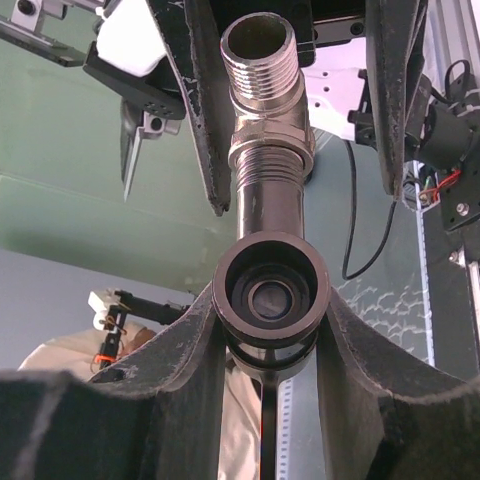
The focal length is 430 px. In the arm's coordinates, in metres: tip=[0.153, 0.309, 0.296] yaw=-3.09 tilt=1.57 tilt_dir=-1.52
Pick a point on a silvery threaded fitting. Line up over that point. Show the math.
Silvery threaded fitting: at (263, 95)
Going straight down, the gripper lands: right of the image
Offset right in the image ≈ 0.052 m, ignoring height (the point only appears left of the landing spot because of the viewpoint)
Offset up in the image ≈ 0.025 m
Image right, in the arm's axes = (cos(yaw), sin(yaw)) = (cos(-3.09), sin(-3.09)) = (-0.999, -0.052)
Image up, in the arm's axes = (-sin(yaw), cos(yaw)) = (0.052, -0.999)
Move = offset right × image right + offset up × image up = 0.052 × (-0.999, -0.052) + 0.025 × (0.052, -0.999) = (-0.051, -0.028) m
New position = tip + move = (0.153, 0.309) + (-0.051, -0.028) = (0.102, 0.281) m
Length of the move = √((-0.051)² + (-0.028)²) = 0.058 m
Lined up already (within 0.02 m)? 0.058 ≥ 0.02, so no
